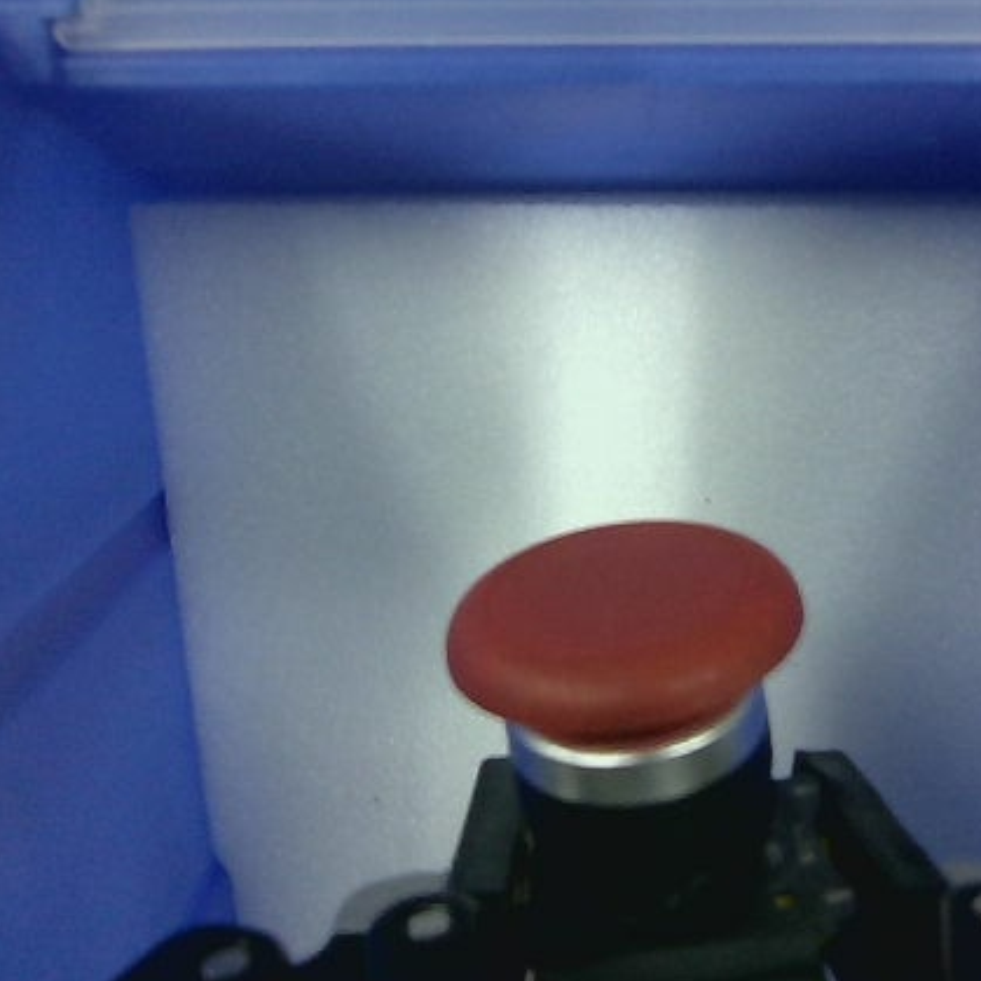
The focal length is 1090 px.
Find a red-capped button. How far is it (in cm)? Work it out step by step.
Pixel: (619, 635)
Opposite edges: (450, 635), (797, 635)
Span in pixels = 797 - 450 = 347 px
Real span ≈ 4.2 cm
Depth = focal length × real span / span in pixels = 1090 × 4.2 / 347 = 13.2 cm
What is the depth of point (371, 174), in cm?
17.7
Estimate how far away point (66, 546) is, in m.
0.164
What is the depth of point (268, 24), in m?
0.143
